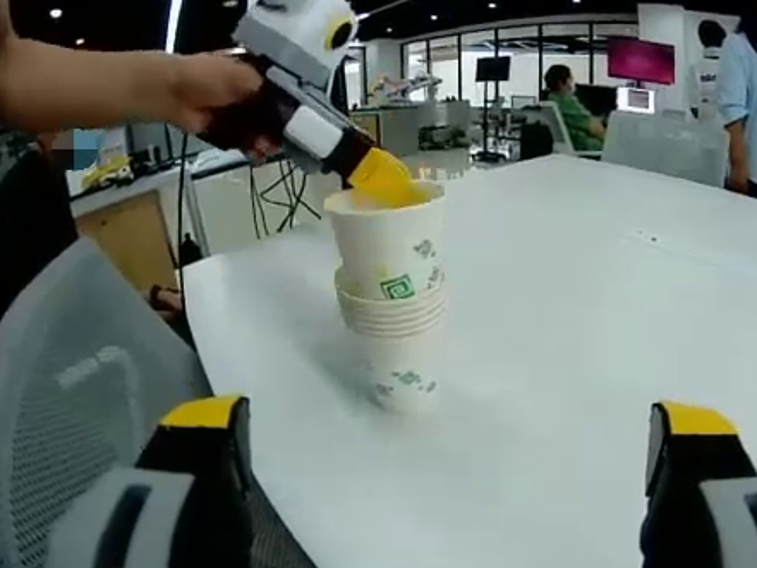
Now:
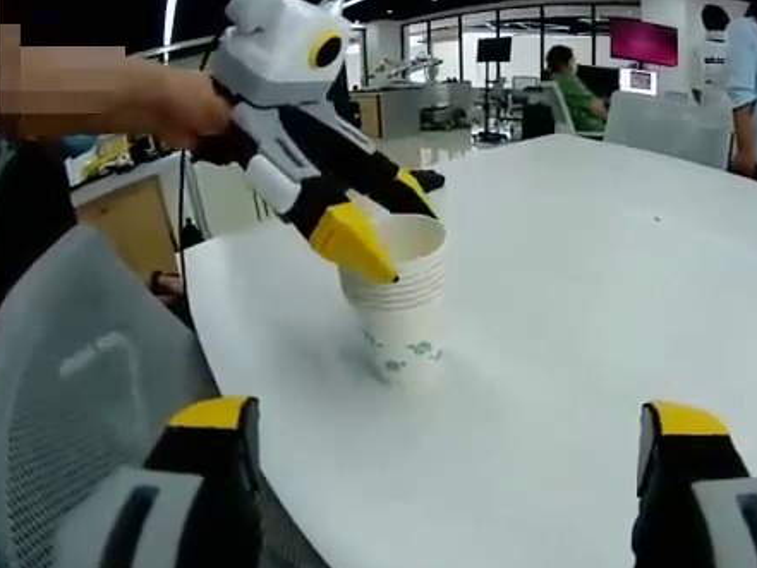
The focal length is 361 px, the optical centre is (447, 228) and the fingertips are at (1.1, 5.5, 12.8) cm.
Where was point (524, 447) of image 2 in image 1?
[521, 465]
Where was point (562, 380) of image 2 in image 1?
[559, 397]
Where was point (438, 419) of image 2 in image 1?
[435, 441]
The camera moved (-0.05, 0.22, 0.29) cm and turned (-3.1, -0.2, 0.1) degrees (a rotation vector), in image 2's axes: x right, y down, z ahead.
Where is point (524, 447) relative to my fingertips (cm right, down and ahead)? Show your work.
In image 1: (521, 465)
Lens distortion: too large to triangulate
Estimated depth: about 20.0 cm
Right of the camera: about 5.0 cm
Down from the camera: about 14.2 cm
Offset = (right, down, depth) - fingertips = (5.0, 14.2, 20.0) - (1.1, 5.5, 12.8) = (3.9, 8.7, 7.2) cm
Would the fingertips close on that exact spot? no
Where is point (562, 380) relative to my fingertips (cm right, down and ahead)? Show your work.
In image 1: (559, 397)
Lens distortion: too large to triangulate
Estimated depth: about 25.2 cm
Right of the camera: about 8.9 cm
Down from the camera: about 11.7 cm
Offset = (right, down, depth) - fingertips = (8.9, 11.7, 25.2) - (1.1, 5.5, 12.8) = (7.8, 6.2, 12.4) cm
Would the fingertips close on that exact spot? no
